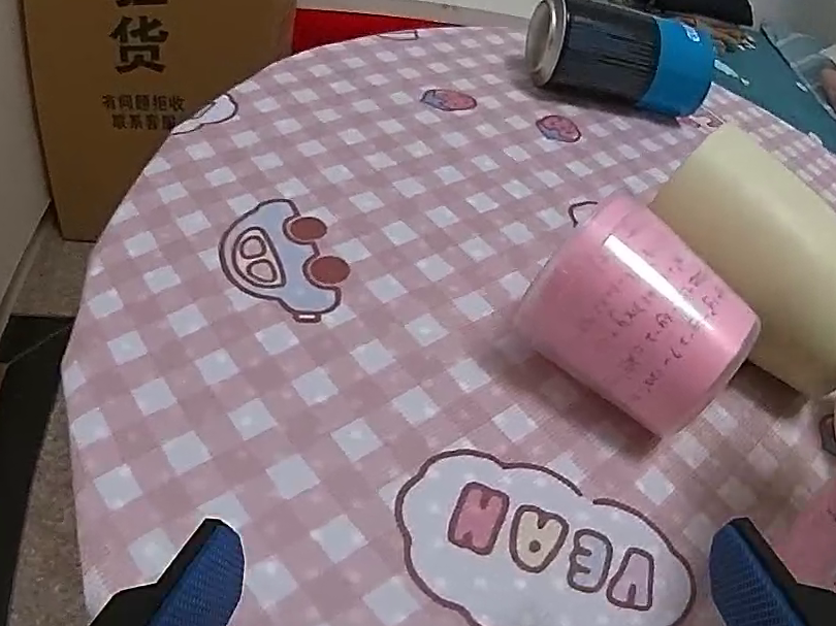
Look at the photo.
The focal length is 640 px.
Given the location of the cream cup @ 773,260, what camera-frame translation (left/right, up/down, forward/back) would bring the pink cup @ 634,327 to it? Report lengths in mm. No need to be exact.

right: 63, up: 27, forward: 27

right or left: where does the cardboard box @ 155,7 have to go to get to the pink cup @ 634,327?

right

Up or down: where is the pink cup @ 634,327 in the image relative to the cardboard box @ 155,7?

down

Taking the cardboard box @ 155,7 as the reference, is the cream cup @ 773,260 farther or closer from the camera's point of view?

closer

is the pink cup @ 634,327 less than 100 mm across
Return a boolean.

True

